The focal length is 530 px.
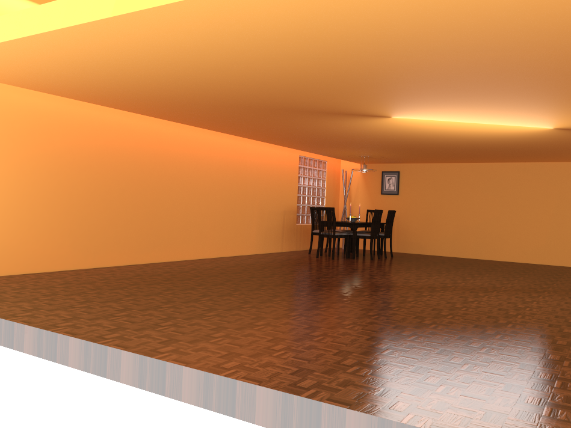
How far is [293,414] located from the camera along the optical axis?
2.16 metres

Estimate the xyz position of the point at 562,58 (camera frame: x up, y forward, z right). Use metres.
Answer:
(0.92, 3.16, 1.65)

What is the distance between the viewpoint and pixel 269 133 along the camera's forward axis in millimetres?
6868

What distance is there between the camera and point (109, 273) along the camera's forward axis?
552cm

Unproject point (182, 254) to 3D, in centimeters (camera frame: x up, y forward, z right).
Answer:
(-54, 710, -138)

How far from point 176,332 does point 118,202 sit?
3.40 m

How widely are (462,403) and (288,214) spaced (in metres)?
7.23

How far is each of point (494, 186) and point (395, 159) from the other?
1.78 m

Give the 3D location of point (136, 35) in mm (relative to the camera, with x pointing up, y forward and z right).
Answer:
(1031, 3075, -856)

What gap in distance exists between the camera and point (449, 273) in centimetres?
696

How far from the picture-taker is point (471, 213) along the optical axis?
31.3ft

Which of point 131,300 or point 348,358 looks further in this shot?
point 131,300

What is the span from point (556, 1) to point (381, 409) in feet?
6.23

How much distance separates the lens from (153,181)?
21.7ft

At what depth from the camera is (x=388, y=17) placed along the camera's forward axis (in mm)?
2615

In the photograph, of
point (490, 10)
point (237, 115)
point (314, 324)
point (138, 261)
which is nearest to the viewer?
point (490, 10)

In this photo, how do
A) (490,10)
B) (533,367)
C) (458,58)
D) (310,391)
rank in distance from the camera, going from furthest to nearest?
1. (458,58)
2. (533,367)
3. (490,10)
4. (310,391)

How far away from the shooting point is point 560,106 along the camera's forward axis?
176 inches

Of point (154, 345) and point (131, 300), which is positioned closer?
point (154, 345)

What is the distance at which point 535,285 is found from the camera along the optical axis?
6.03 m

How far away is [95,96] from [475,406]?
4.20 metres

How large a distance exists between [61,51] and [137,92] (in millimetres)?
1227

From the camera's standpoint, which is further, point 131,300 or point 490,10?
point 131,300
